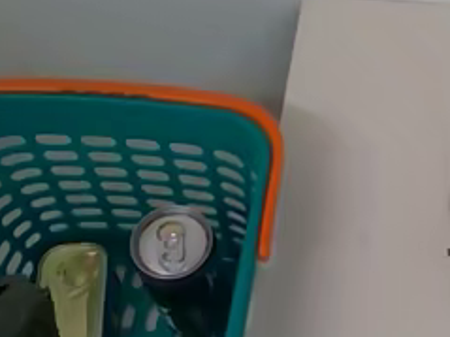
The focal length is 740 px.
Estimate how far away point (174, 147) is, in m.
0.540
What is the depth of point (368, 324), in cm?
46.8
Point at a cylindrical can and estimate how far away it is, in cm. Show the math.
Pixel: (174, 245)
Edge pixels: (149, 292), (219, 269)
Apparent size = √((219 - 149)² + (292 - 269)²) = 74 px
Physical size ≈ 4.9 cm
Distance from the camera = focal length · physical size / apparent size = 740 · 4.9 / 74 = 49.0 cm
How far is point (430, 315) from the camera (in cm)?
47.0
